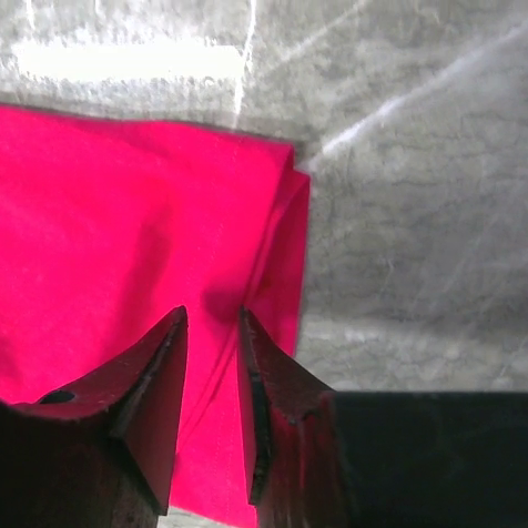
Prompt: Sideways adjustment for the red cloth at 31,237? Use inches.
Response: Roughly 2.7 in to the left for the red cloth at 31,237.

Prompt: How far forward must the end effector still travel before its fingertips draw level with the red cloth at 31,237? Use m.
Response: 0.032 m.

